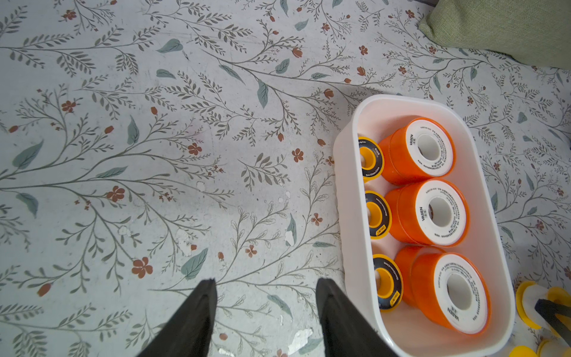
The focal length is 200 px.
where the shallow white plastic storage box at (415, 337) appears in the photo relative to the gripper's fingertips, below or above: below
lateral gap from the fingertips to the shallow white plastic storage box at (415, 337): right: 14.3 centimeters
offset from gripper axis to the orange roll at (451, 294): right: 19.8 centimeters, down: 11.9 centimeters
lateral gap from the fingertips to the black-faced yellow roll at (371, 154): right: 13.0 centimeters
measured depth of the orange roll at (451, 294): 22.0 centimeters
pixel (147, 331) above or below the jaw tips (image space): below
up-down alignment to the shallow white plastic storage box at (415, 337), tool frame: down: 13.4 centimeters
